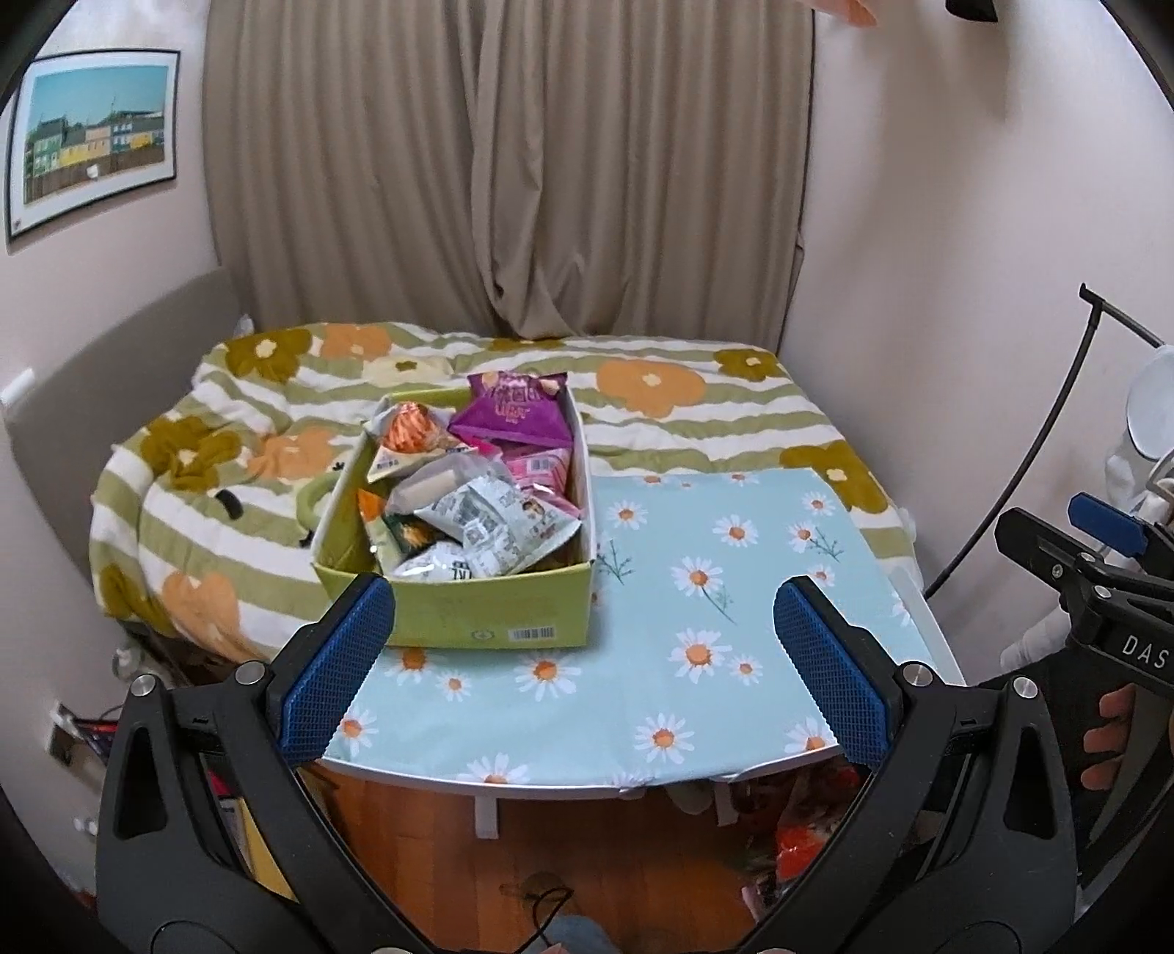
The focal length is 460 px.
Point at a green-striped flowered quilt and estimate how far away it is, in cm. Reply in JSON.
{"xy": [238, 531], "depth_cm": 70.5}
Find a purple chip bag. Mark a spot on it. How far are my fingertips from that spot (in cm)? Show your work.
Where the fingertips would meet: pixel (585, 568), depth ≈ 13.1 cm
Purple chip bag: pixel (511, 405), depth ≈ 50.6 cm
Ahead = object depth − fingertip depth = 50.6 − 13.1 = 37.5 cm
Right of the fingertips ≈ -8.4 cm
Down from the fingertips ≈ -8.5 cm
Total distance = √(ahead² + right² + down²) = √(37.5² + (-8.4)² + (-8.5)²) = 39.4 cm
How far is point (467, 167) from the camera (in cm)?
121.1
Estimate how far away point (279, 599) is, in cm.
63.7
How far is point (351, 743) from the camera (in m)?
0.300
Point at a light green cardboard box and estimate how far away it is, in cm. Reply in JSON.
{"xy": [523, 610], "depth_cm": 35.8}
